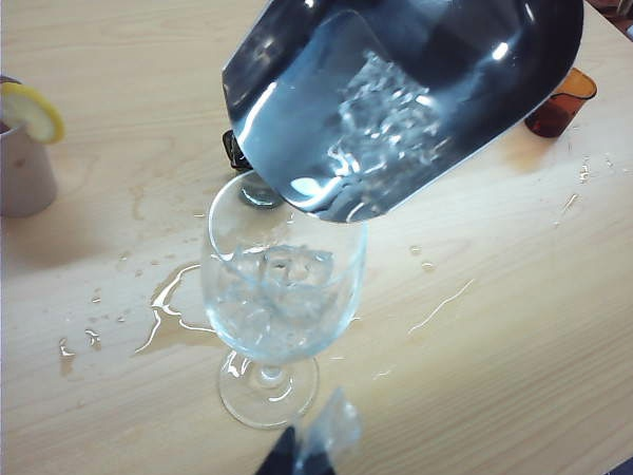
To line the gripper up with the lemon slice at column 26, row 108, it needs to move 21.0 cm to the left.
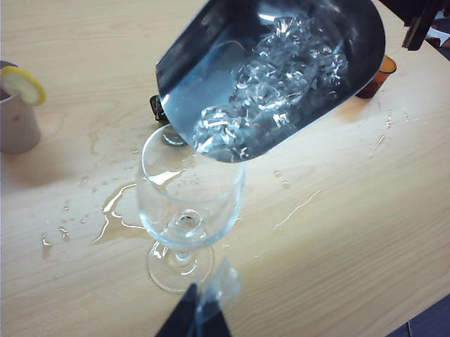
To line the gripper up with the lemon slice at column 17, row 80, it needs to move 21.2 cm to the left.
